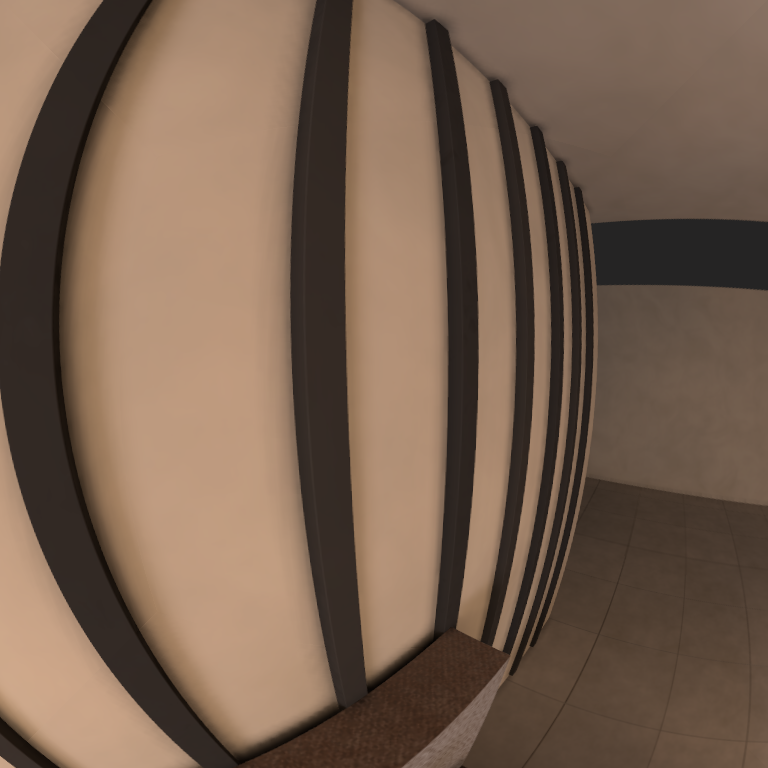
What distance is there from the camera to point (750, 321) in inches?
85.62

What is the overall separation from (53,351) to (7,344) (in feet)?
0.13

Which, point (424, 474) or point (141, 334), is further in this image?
point (424, 474)

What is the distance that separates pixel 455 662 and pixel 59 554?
649mm

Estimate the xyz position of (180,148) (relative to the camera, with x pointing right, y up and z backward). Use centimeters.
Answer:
(-18.6, 21.5, -21.3)

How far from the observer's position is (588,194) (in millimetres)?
1208

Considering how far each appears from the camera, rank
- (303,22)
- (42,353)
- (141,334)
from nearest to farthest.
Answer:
(42,353) < (141,334) < (303,22)

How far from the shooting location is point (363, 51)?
0.33 metres

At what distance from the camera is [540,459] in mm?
905

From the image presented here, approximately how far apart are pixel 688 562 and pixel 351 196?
11.741 feet

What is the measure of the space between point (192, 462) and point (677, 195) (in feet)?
6.29

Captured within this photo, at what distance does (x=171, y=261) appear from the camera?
232 mm

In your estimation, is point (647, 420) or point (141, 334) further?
point (647, 420)

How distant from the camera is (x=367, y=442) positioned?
0.41 meters

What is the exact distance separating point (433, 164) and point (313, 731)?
94.3 centimetres

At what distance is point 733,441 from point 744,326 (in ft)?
4.53

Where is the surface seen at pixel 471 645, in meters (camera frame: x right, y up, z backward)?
(0.176, -0.527, -0.518)

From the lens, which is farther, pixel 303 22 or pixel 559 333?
pixel 559 333

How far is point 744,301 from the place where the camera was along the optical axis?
2201 millimetres

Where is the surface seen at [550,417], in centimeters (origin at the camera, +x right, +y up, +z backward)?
(48.8, -9.8, -89.9)

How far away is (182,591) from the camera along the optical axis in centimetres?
24.7

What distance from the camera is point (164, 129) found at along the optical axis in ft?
0.65

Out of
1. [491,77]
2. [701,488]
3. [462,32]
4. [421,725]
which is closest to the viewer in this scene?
[421,725]
